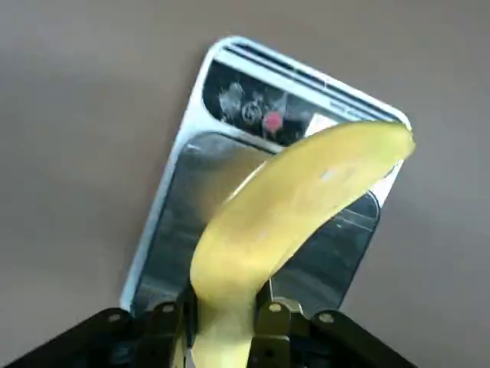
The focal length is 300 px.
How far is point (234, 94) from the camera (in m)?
0.191
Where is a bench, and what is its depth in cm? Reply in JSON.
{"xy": [69, 169], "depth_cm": 19.5}
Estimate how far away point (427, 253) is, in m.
0.247
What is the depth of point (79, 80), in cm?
18.5
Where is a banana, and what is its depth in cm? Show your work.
Location: (287, 207)
Edges: (198, 330), (359, 122)
Size in the image = sqrt((359 - 198)^2 + (330 - 122)^2) = 263 px
Real size: about 11.2 cm
Distance from the camera = focal length * real size / size in the image = 300 * 11.2 / 263 = 12.8 cm
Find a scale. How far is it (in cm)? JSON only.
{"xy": [164, 257], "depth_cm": 20.8}
